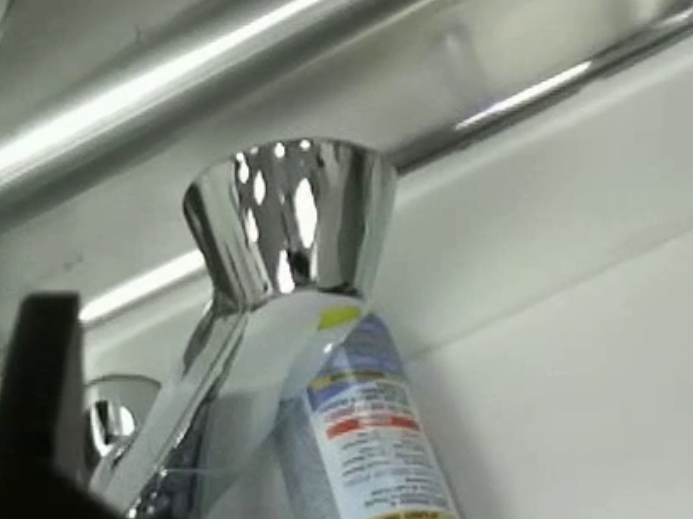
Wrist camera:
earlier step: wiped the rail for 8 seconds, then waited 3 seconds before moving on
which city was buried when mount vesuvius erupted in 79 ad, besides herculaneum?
pompeii was buried by that eruption.

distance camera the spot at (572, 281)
61.1 cm

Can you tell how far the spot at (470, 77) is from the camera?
57.2 cm

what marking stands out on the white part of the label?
there's a red stripe across it, along with lines of small printed text.

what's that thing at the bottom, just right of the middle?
it's a bottle with a printed label on it.

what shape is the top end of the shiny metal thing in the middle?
flared, like a funnel

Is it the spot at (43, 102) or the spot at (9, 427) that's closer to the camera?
the spot at (9, 427)

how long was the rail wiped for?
8 seconds

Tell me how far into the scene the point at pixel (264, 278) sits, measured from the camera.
31.5 cm

